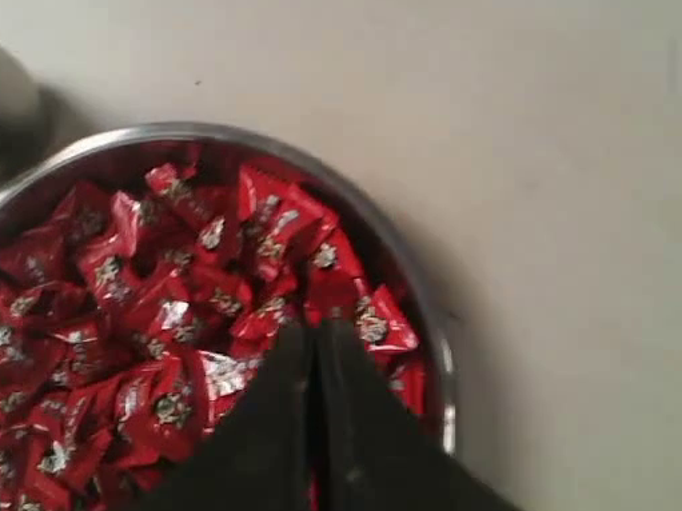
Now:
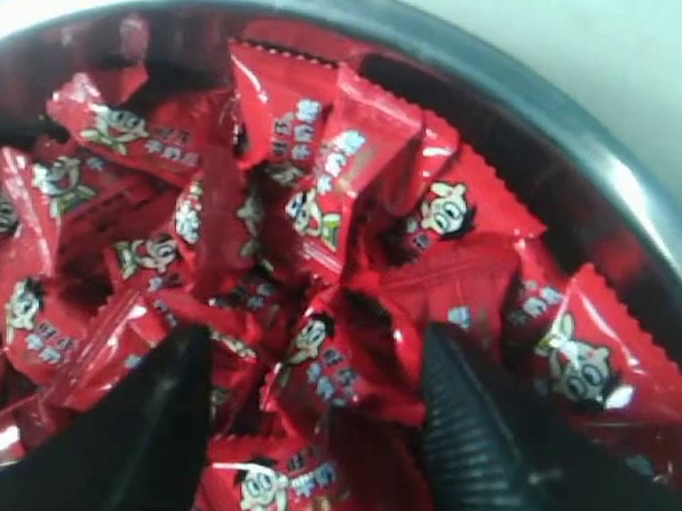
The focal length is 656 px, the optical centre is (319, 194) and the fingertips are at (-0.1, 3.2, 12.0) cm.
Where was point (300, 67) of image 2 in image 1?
[273, 181]
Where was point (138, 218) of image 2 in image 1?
[171, 239]
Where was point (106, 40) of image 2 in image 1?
[179, 151]
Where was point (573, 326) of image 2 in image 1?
[374, 311]
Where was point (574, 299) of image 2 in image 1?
[376, 300]
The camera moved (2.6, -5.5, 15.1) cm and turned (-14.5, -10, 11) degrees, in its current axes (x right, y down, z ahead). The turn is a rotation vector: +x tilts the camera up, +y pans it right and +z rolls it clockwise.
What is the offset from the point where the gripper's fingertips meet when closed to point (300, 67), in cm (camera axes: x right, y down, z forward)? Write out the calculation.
Same point in image 1: (273, 181)
Lens distortion: small
Corrected for the turn = (273, 181) rotated by (14.5, 10, -11) degrees = (370, 9)
Shift in x = 370 - 300 = 70 px
Pixels from centre = 370 - 319 = 51 px
Depth = (focal length * move right - pixels from centre * move ahead) / shift = (656 * 2.6 - 51 * 15.1) / 70 = (1705.6 - 770.1) / 70 = 935.5 / 70 = 13.4 cm
Right of the camera = (x - centre x) * depth / focal length = (300 - 319) * 13.4 / 656 = -0.4 cm
Down from the camera = (y - centre y) * depth / focal length = (67 - 194) * 13.4 / 656 = -2.6 cm
From the fingertips = (right, down, depth) - fingertips = (-0.4, -2.6, 13.4) - (-0.1, 3.2, 12.0) = (-0.3, -5.8, 1.4) cm
Between the fingers? no
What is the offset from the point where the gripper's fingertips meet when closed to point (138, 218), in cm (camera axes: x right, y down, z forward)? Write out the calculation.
Same point in image 1: (171, 239)
Lens distortion: small
Corrected for the turn = (171, 239) rotated by (14.5, 10, -11) degrees = (282, 89)
Shift in x = 282 - 138 = 144 px
Pixels from centre = 282 - 319 = -37 px
Depth = (focal length * move right - pixels from centre * move ahead) / shift = (656 * 2.6 - (-37) * 15.1) / 144 = (1705.6 - (-558.7)) / 144 = 2264.3 / 144 = 15.7 cm
Right of the camera = (x - centre x) * depth / focal length = (138 - 319) * 15.7 / 656 = -4.3 cm
Down from the camera = (y - centre y) * depth / focal length = (218 - 194) * 15.7 / 656 = 0.6 cm
From the fingertips = (right, down, depth) - fingertips = (-4.3, 0.6, 15.7) - (-0.1, 3.2, 12.0) = (-4.2, -2.6, 3.7) cm
Between the fingers? no
